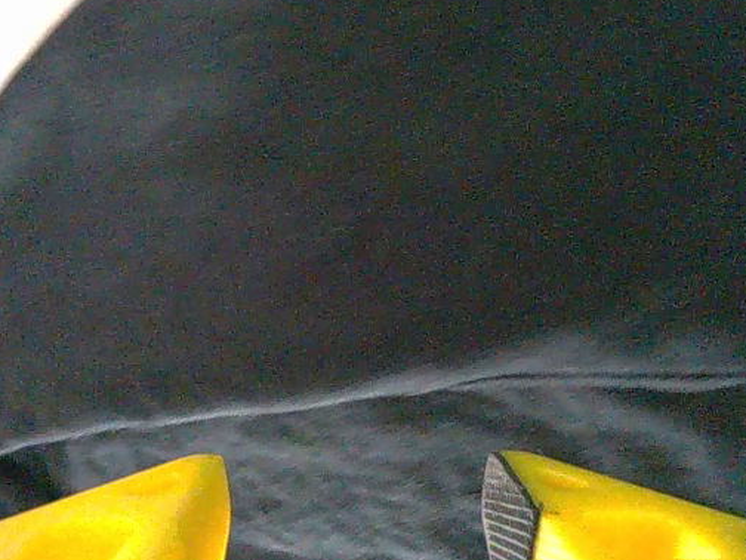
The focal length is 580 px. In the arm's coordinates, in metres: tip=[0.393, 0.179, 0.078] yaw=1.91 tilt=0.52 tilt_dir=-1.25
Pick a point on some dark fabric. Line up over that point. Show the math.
Dark fabric: pixel (335, 169)
Where the gripper would land: (460, 338)
Gap right in the picture: about -0.034 m
Gap up in the picture: about 0.033 m
Picture right, in the arm's axes = (cos(yaw), sin(yaw)) = (cos(1.91), sin(1.91)) = (-0.333, 0.943)
Picture up, in the arm's axes = (-sin(yaw), cos(yaw)) = (-0.943, -0.333)
Move = gap right * picture right + gap up * picture up = -0.034 * (-0.333, 0.943) + 0.033 * (-0.943, -0.333) = (-0.020, -0.043) m
Goal = tip + move = (0.393, 0.179) + (-0.020, -0.043) = (0.373, 0.136) m
Distance to move = sqrt((-0.020)^2 + (-0.043)^2) = 0.047 m
Lined up before the move (within 0.02 m)? 0.047 >= 0.02, so no
